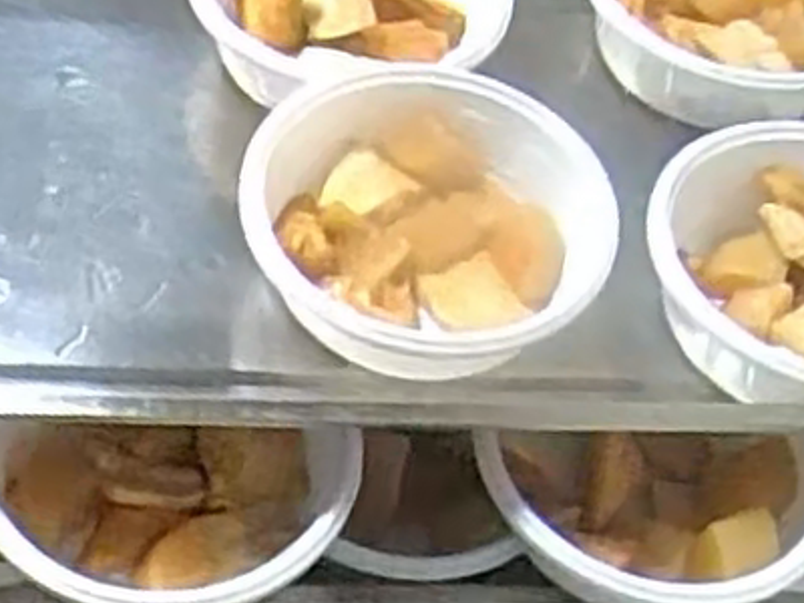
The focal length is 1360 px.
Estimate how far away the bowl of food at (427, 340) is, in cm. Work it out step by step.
Opposite edges: (239, 223), (619, 223)
True span ~ 18.0 cm
Span in the image = 619 - 239 = 380 px
Distance from the camera = focal length * true span / span in the image = 1360 * 18.0 / 380 = 64.4 cm
